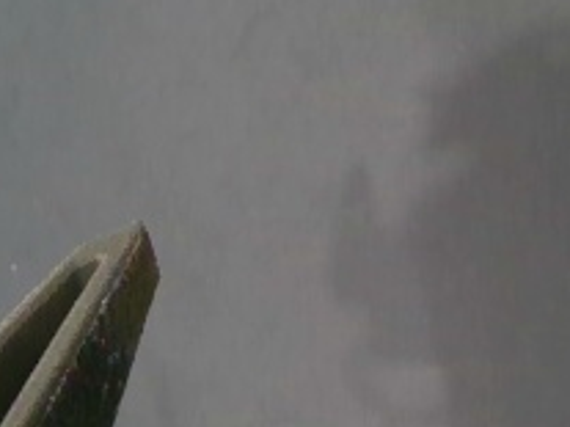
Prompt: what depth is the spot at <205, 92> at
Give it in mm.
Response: 331

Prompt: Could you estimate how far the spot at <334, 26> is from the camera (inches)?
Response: 12.4

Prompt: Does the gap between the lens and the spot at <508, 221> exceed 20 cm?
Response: Yes

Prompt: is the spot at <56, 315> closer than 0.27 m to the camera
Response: Yes

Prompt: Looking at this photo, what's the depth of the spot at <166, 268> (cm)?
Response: 34.7

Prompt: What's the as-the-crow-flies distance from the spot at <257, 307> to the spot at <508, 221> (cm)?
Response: 9.9

